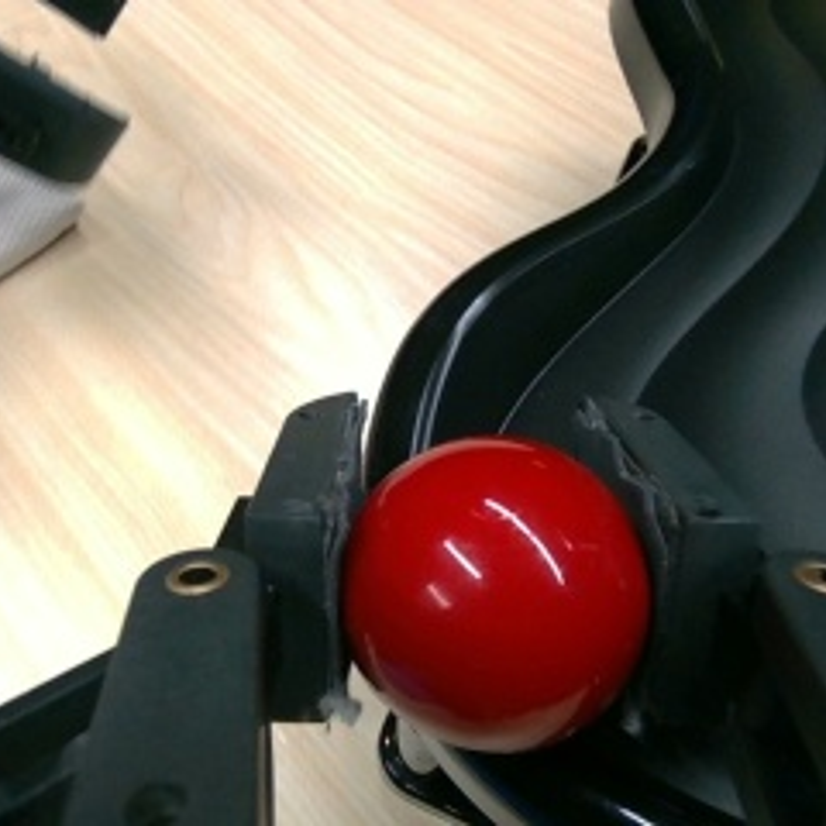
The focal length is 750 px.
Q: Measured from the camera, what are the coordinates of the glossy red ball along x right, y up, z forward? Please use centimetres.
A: (0.9, -1.5, 7.4)
